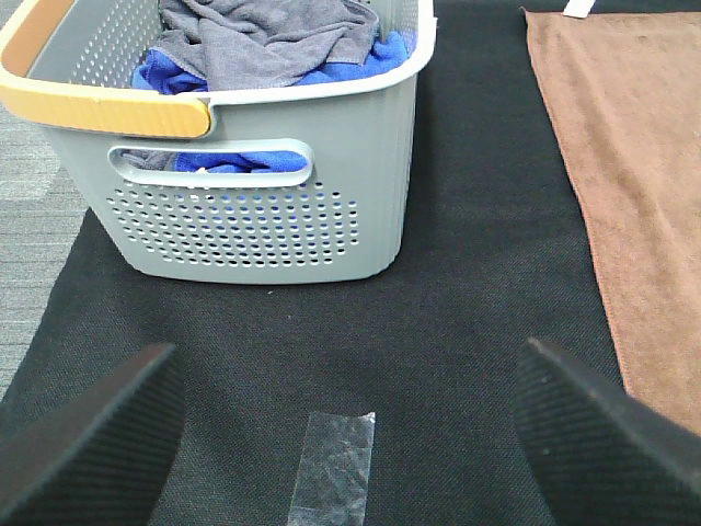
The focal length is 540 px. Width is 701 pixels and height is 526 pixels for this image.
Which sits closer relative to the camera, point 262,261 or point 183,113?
point 183,113

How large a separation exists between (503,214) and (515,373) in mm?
146

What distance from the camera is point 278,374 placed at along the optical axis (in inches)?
15.09

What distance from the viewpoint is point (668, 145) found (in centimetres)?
50.5

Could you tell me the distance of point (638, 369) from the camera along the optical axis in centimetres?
37.1

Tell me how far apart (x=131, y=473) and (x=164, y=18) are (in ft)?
1.71

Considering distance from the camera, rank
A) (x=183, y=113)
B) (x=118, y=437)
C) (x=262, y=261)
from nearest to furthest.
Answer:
(x=118, y=437) < (x=183, y=113) < (x=262, y=261)

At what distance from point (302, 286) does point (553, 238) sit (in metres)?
0.21

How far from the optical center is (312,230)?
1.217 ft

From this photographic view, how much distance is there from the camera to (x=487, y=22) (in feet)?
2.16

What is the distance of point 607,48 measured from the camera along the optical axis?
607 mm

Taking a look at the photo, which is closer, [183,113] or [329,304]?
[183,113]

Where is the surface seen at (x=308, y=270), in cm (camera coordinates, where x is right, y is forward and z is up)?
(-3.0, 40.8, -2.3)

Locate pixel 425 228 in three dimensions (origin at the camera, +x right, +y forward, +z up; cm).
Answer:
(6.6, 46.0, 0.9)

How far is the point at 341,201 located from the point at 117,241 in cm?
17.6

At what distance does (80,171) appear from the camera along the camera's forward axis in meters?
0.34

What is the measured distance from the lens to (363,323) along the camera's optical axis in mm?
405

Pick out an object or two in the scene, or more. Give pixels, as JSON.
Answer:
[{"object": "clear tape strip", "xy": [334, 462]}]
